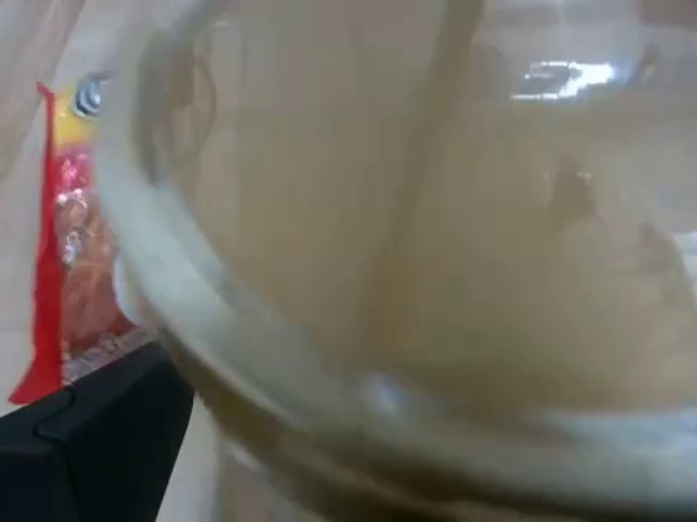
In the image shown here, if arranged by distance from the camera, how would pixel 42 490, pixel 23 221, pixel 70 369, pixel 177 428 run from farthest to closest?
pixel 23 221 → pixel 70 369 → pixel 177 428 → pixel 42 490

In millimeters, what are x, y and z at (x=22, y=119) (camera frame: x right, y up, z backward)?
(-140, 61, -190)

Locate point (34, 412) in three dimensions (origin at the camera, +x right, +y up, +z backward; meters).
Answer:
(-0.044, -0.021, -0.061)

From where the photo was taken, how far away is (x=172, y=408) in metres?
0.086

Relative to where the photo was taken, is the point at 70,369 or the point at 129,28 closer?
the point at 70,369

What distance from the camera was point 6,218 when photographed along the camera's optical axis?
162 millimetres

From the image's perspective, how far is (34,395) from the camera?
11.4 centimetres

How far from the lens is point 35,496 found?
4.9 centimetres

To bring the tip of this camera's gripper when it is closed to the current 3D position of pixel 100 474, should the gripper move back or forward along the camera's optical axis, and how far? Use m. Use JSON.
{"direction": "back", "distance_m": 0.048}

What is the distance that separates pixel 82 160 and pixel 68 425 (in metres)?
0.111

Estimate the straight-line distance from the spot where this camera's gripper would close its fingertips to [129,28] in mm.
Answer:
217

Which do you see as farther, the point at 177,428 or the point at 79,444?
the point at 177,428

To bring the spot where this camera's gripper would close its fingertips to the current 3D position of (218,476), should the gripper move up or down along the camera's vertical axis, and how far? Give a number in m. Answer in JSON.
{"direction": "down", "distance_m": 0.037}

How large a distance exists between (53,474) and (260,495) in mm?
77

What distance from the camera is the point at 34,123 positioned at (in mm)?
189

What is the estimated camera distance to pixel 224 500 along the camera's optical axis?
0.387 ft

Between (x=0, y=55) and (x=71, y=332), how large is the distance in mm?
179

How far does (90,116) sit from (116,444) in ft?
0.408

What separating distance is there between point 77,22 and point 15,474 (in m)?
0.259

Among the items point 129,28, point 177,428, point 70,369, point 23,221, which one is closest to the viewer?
point 177,428

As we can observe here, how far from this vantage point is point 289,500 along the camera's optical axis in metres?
0.119

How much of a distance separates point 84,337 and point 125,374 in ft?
0.179

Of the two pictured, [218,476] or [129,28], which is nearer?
[218,476]

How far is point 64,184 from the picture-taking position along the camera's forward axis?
137 mm

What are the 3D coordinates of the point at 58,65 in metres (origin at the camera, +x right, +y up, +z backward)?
(-0.137, 0.093, -0.212)

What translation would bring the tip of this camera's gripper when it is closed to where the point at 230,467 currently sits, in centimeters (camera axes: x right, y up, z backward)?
(-3.3, -3.5, -1.2)

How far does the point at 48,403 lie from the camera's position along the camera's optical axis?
0.210 feet
